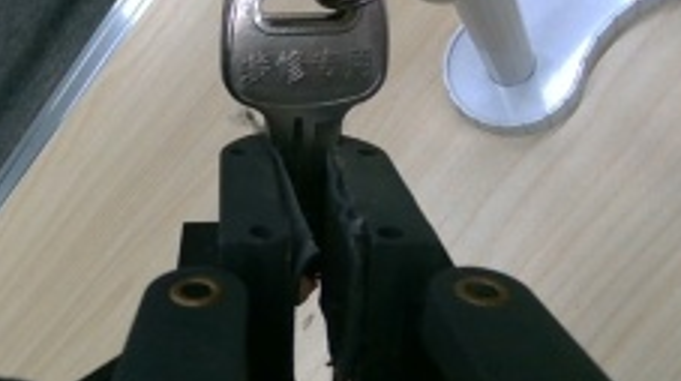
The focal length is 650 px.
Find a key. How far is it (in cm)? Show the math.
Position in the image: (304, 58)
Edges: (232, 93), (373, 93)
Size in the image = 373 − 232 = 141 px
Real size ≈ 2.4 cm
Depth = focal length × real size ÷ size in the image = 650 × 2.4 ÷ 141 = 11.1 cm
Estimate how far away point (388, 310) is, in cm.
8.0
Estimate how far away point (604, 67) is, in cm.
28.5
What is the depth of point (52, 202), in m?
0.422
